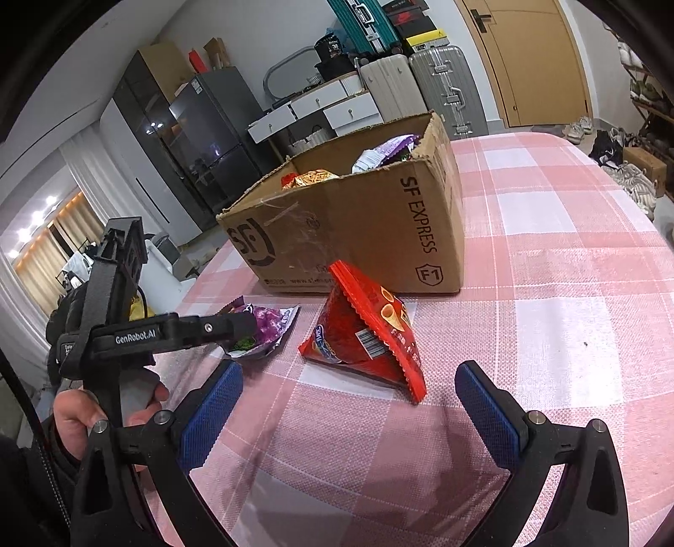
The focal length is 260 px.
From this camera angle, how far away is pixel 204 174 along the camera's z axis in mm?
2352

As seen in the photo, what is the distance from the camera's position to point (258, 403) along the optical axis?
199 millimetres

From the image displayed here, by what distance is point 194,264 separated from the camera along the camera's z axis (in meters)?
2.42

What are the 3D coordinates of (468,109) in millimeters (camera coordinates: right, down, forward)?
(815, -1233, 1297)

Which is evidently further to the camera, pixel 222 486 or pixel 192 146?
pixel 192 146

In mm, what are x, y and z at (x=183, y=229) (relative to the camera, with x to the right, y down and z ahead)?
(-2360, -861, 3071)

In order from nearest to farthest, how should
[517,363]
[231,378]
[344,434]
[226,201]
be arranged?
[231,378] < [517,363] < [344,434] < [226,201]

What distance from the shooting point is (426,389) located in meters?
0.15

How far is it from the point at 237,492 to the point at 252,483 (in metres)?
0.02

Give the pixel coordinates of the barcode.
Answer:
(367, 333)

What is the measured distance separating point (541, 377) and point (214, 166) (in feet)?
9.40

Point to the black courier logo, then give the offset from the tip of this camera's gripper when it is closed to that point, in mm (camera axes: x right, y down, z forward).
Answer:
(419,216), offset (42, -82, 21)

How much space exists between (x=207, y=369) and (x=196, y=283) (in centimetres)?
29.2

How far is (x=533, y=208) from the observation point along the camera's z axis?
217 millimetres

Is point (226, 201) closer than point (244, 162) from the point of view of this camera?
No

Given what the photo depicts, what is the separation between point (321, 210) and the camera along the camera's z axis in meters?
0.17

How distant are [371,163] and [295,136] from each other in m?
2.14

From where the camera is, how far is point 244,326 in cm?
19.8

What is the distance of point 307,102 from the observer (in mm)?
1558

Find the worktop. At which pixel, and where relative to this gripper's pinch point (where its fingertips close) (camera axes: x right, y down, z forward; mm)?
(569, 269), offset (181, -53, 25)
